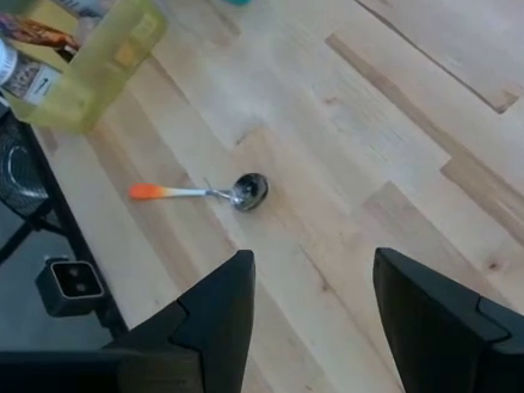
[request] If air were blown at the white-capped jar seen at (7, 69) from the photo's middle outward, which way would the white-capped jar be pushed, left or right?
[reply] Left
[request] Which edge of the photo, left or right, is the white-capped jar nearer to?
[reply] Left
